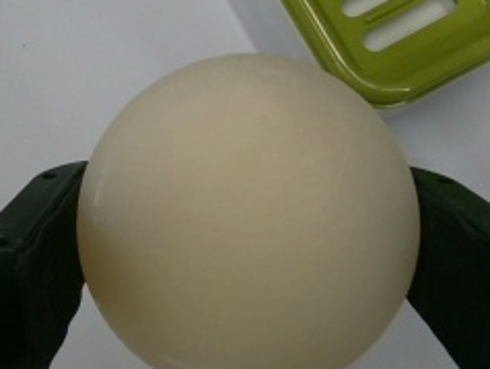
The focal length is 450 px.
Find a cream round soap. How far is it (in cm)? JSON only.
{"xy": [248, 217], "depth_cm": 7.5}
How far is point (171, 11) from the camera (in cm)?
20.4
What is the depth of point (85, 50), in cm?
20.6
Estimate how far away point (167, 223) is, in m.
0.08
